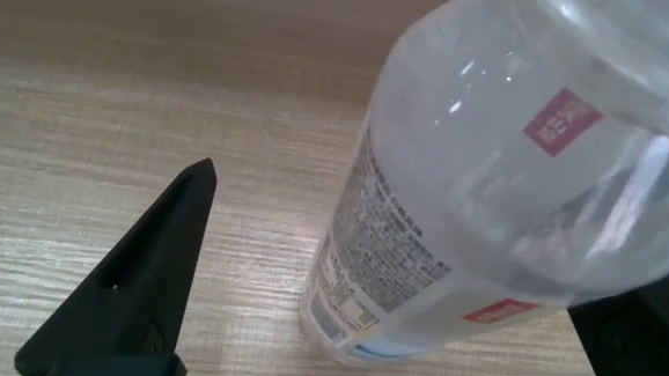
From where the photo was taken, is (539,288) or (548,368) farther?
(548,368)

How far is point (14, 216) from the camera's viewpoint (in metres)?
0.199

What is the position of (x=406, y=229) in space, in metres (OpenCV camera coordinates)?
(0.014, 0.008, 0.073)

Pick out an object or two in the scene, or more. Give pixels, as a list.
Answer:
- tilted clear bottle [461,214]

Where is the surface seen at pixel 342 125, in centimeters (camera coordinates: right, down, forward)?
(0.5, -4.4, 26.5)

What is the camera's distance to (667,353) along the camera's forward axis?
6.9 centimetres

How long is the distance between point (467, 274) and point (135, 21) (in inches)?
11.79

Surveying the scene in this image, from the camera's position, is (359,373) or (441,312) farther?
(359,373)

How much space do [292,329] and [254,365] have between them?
0.025 m

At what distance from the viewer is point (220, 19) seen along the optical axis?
0.289 meters

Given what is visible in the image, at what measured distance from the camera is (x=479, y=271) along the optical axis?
0.069 m

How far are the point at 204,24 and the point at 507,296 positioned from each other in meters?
0.288

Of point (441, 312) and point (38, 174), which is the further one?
point (38, 174)

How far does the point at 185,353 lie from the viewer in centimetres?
18.3

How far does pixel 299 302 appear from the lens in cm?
20.4

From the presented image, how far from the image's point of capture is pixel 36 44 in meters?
0.250

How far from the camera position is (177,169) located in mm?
228

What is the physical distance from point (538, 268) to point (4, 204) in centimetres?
25.2
